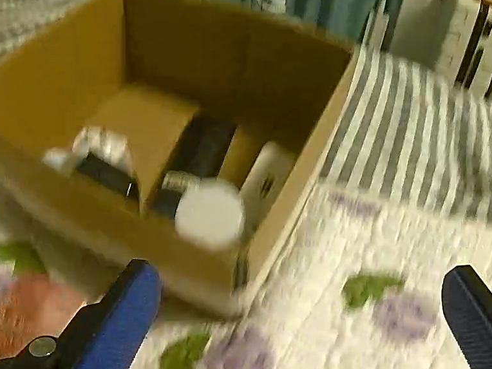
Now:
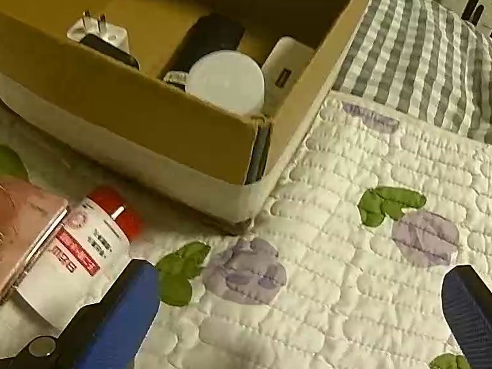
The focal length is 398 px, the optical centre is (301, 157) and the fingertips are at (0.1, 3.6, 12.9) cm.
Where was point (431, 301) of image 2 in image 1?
out of view
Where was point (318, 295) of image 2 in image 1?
out of view
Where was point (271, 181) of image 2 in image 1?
[260, 278]
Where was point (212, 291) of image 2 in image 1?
out of view
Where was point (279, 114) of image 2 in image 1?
[256, 238]
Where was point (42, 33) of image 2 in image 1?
[48, 165]
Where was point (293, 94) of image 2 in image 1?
[273, 212]
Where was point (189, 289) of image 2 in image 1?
out of view
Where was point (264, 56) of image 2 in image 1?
[251, 163]
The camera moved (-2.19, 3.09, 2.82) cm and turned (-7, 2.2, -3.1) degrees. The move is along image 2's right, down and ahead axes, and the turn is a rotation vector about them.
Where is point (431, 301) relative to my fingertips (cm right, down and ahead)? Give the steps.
Same point in image 1: out of view, so can't triangulate
Depth by eye ~ 20.3 cm
Right of the camera ~ 7.3 cm
Down from the camera ~ 8.0 cm
Offset = (right, down, depth) - fingertips = (7.3, 8.0, 20.3) - (0.1, 3.6, 12.9) = (7.2, 4.4, 7.4) cm
Between the fingers? no
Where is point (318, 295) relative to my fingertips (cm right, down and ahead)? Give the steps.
Same point in image 1: out of view, so can't triangulate
Depth by eye ~ 19.4 cm
Right of the camera ~ 0.9 cm
Down from the camera ~ 7.1 cm
Offset = (right, down, depth) - fingertips = (0.9, 7.1, 19.4) - (0.1, 3.6, 12.9) = (0.8, 3.5, 6.5) cm
Between the fingers? no
